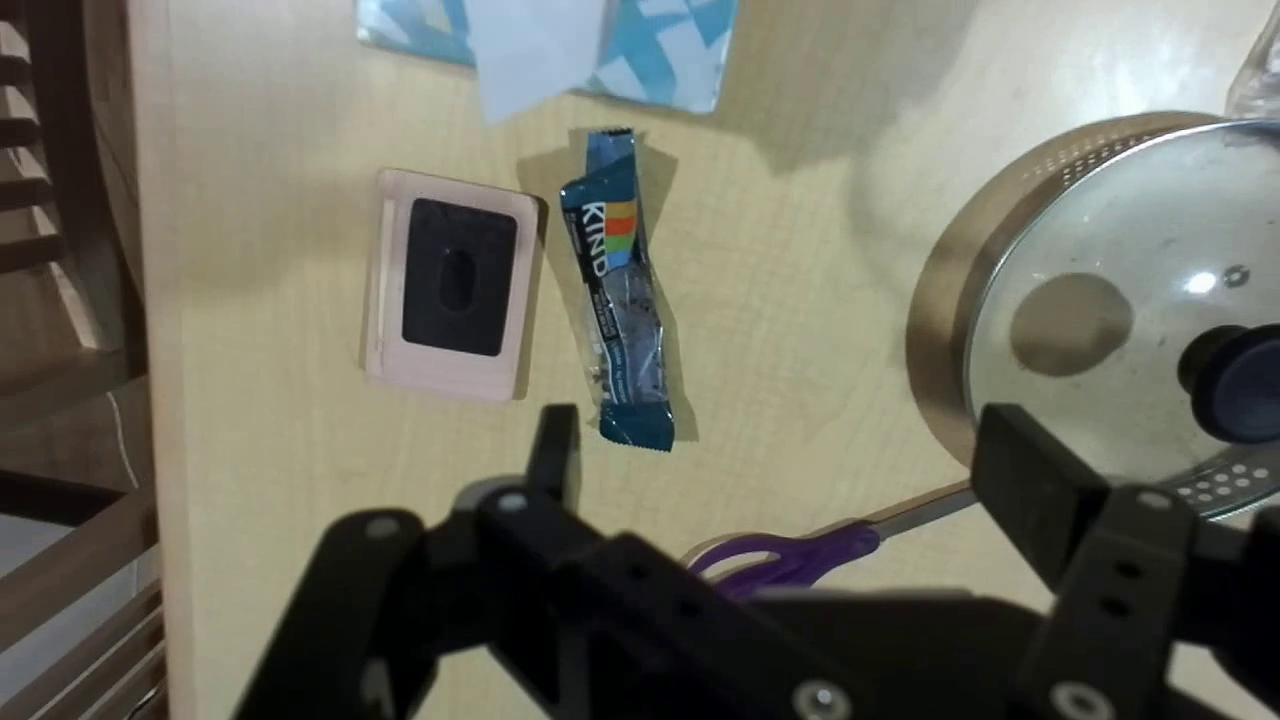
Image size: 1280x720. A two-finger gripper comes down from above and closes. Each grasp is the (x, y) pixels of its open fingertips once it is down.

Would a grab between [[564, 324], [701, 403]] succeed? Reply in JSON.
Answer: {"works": true}

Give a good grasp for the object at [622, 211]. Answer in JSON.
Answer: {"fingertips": [[552, 309], [692, 291]]}

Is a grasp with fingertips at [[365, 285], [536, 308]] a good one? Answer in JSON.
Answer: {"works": true}

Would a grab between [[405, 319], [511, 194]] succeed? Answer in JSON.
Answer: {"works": false, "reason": "too_narrow"}

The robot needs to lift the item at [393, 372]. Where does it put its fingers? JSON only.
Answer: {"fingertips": [[365, 272], [537, 305]]}

